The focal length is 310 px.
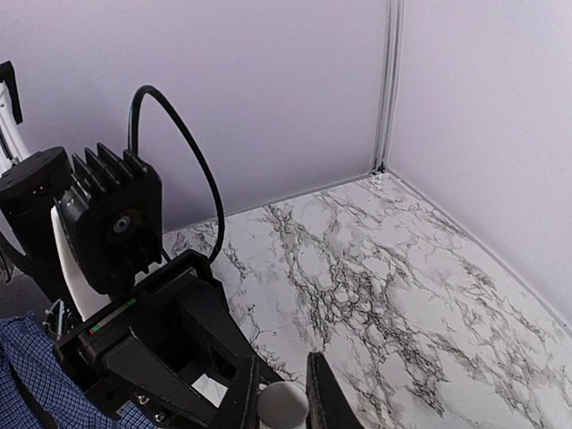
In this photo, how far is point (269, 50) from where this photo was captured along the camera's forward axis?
0.580 m

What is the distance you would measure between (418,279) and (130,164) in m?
0.537

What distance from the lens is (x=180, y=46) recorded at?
504 millimetres

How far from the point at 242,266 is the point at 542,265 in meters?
0.597

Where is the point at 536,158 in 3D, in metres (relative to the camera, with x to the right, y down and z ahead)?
(0.476, -0.098, 0.423)

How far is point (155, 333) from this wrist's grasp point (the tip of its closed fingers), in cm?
7.3

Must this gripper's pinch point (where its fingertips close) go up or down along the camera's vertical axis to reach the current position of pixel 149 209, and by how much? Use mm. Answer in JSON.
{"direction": "up", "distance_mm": 52}

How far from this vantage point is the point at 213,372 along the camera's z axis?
15.8 cm

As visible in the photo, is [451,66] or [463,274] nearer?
[463,274]

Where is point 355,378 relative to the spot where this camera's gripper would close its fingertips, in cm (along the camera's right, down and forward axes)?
(10.6, 18.1, 28.5)

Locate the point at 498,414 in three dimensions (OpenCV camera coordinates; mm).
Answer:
(314, 290, 294)

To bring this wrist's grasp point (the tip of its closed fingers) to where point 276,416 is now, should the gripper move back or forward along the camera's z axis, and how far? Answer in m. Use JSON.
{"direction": "back", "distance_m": 0.026}

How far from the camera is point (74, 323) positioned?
1.463ft

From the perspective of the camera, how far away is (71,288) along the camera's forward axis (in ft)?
0.381

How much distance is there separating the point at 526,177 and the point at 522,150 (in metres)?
0.052

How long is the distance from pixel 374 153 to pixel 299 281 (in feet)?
1.659

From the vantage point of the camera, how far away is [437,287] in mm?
494

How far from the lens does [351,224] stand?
63.9cm

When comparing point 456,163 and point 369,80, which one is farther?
point 369,80

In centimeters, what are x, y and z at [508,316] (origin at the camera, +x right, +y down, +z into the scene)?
(41.0, 18.8, 42.1)

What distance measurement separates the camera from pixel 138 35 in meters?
0.458

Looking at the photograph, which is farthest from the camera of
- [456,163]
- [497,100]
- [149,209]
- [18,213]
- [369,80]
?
[369,80]

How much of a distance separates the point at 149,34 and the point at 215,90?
0.178 m

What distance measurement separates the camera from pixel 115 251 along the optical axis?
9.8cm

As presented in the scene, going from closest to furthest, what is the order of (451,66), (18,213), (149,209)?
(149,209) → (18,213) → (451,66)

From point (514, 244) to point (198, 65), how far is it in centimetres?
73.5

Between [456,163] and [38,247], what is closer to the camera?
[38,247]
